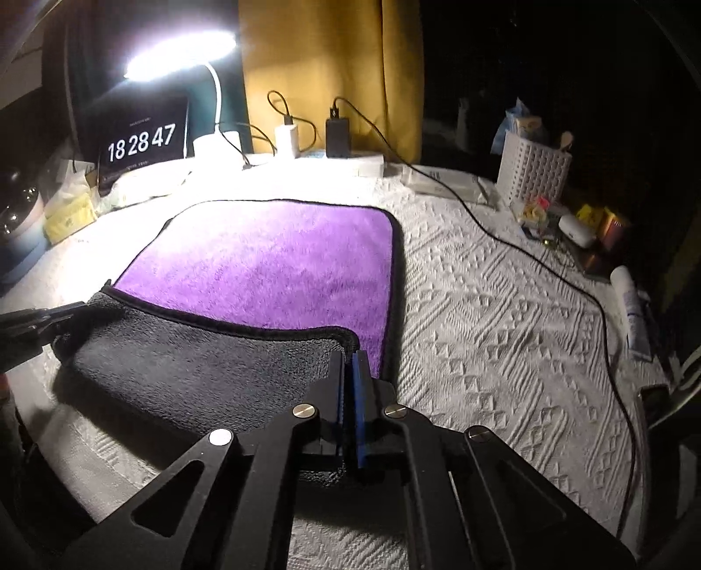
Q1. Depth estimate for point (368, 148), please.
[1] 44.8 cm [2] 30.8 cm [3] 21.2 cm
A1. [1] 44.8 cm

Q2. In terms of distance to the camera, which is greater: point (538, 256) or point (358, 161)?
[1] point (538, 256) [2] point (358, 161)
A2. [2] point (358, 161)

Q3. How far away does point (226, 104) sit from the point where this was shot?
[1] 76.3 cm [2] 142.6 cm [3] 40.9 cm
A3. [3] 40.9 cm

Q4. Find the depth of point (556, 426).
[1] 12.7 cm [2] 8.6 cm
A4. [1] 12.7 cm

Q5. Say the depth of point (539, 470).
[1] 15.6 cm [2] 7.5 cm [3] 22.4 cm [4] 10.8 cm
A5. [4] 10.8 cm

Q6. What is the distance between point (538, 256) and point (226, 104), measured point to point?
[1] 112.8 cm [2] 59.0 cm
A6. [2] 59.0 cm

Q7. What is the depth value of point (343, 96)?
[1] 37.8 cm [2] 22.3 cm
A7. [1] 37.8 cm

